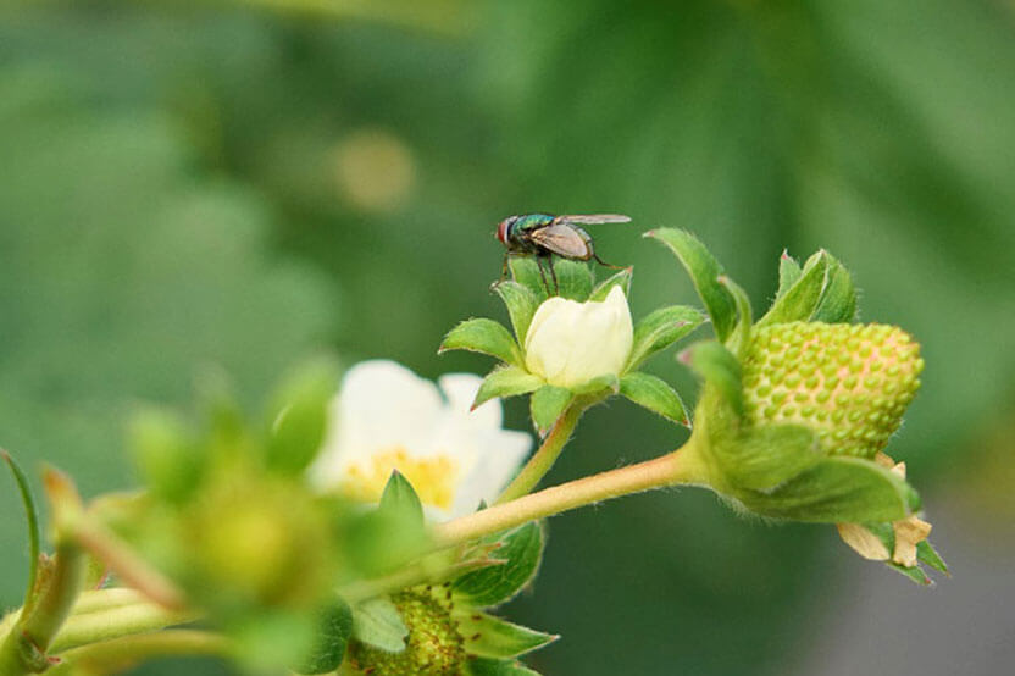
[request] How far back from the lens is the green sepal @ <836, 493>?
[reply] 17.1 cm, roughly.
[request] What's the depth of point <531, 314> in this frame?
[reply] Close to 19.9 cm.
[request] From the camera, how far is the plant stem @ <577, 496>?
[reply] Roughly 17.4 cm from the viewpoint.
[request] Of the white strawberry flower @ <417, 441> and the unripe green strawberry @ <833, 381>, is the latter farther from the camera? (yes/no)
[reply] no
